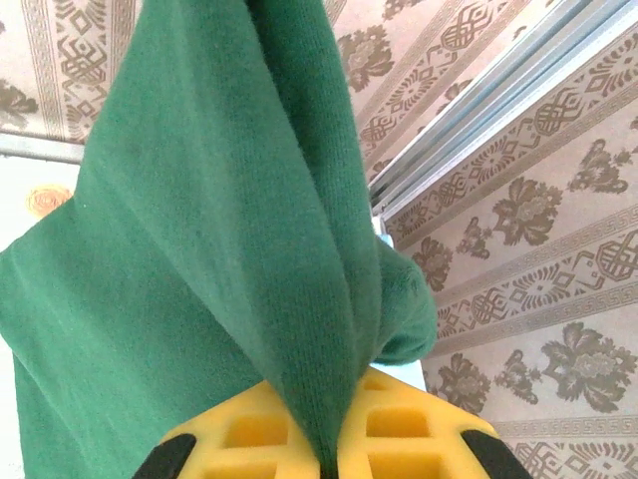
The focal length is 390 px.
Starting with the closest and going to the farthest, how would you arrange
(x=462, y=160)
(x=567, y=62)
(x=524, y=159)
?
(x=567, y=62) < (x=524, y=159) < (x=462, y=160)

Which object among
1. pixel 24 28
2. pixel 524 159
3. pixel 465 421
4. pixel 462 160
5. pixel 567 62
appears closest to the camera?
pixel 465 421

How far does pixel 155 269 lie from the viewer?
0.394 feet

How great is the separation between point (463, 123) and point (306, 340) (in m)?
0.393

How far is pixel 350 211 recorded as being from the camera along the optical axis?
3.06 inches

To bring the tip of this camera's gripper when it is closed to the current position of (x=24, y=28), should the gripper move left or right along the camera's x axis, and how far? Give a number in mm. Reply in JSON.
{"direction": "left", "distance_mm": 211}

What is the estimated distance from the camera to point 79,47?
0.953 ft

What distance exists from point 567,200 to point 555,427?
19.0cm

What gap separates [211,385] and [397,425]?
0.063 m

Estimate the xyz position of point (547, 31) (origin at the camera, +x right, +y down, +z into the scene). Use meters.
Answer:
(0.188, -0.173, 0.321)

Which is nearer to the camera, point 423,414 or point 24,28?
point 423,414

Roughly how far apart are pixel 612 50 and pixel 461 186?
0.176m

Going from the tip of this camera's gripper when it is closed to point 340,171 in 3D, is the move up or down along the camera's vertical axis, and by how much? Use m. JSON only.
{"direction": "up", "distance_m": 0.049}

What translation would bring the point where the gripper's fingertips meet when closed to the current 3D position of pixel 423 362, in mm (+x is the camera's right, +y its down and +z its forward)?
(121, 114, 376)

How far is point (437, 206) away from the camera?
470 millimetres

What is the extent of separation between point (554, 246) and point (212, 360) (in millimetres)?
322

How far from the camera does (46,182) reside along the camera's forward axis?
0.334m

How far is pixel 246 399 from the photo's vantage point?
0.076 meters

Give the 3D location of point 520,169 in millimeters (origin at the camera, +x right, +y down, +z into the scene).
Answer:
(190, -67, 369)

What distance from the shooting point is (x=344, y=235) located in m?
0.077

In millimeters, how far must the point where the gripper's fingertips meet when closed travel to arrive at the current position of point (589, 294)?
299

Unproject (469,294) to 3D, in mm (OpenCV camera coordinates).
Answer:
(158, 60, 416)

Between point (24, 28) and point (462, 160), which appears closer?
point (24, 28)

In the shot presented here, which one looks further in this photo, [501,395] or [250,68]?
[501,395]

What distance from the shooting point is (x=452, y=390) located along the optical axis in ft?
1.397

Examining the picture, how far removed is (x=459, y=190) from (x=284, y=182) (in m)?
0.405

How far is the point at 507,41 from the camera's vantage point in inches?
13.56
